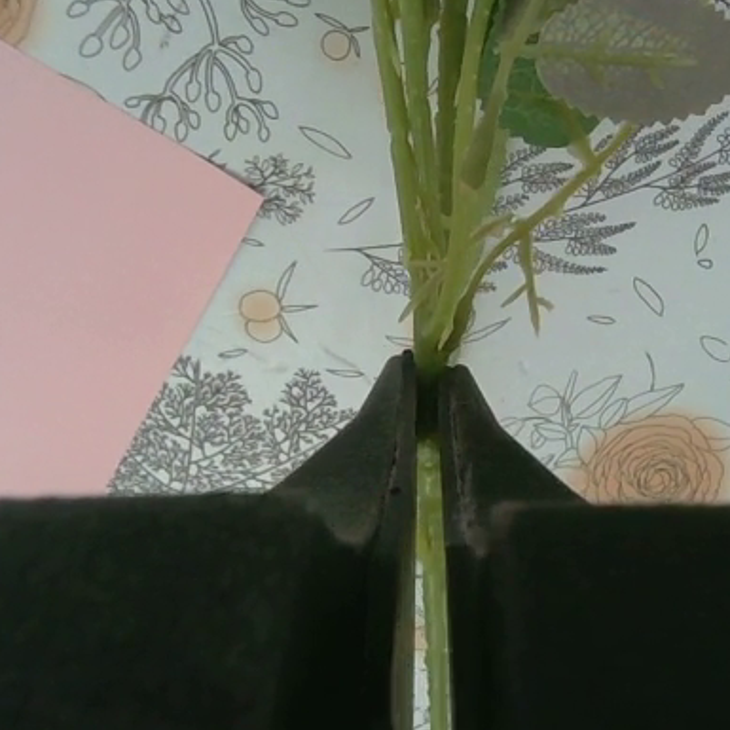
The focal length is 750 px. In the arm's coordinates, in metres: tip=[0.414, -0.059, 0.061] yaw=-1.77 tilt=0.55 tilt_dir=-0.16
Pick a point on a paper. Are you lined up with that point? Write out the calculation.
Paper: pixel (31, 247)
Spot straight below the gripper: (440, 296)
Offset right in the picture ≈ -0.106 m
Offset up in the picture ≈ 0.013 m
Picture right, in the arm's axes = (cos(yaw), sin(yaw)) = (cos(-1.77), sin(-1.77)) = (-0.198, -0.980)
Picture up, in the arm's axes = (-sin(yaw), cos(yaw)) = (0.980, -0.198)
Move = offset right × picture right + offset up × picture up = -0.106 × (-0.198, -0.980) + 0.013 × (0.980, -0.198) = (0.034, 0.101) m
Goal = tip + move = (0.414, -0.059) + (0.034, 0.101) = (0.448, 0.042) m
Distance to move = √(0.034² + 0.101²) = 0.107 m
Lined up (within 0.02 m)? 0.107 ≥ 0.02, so no
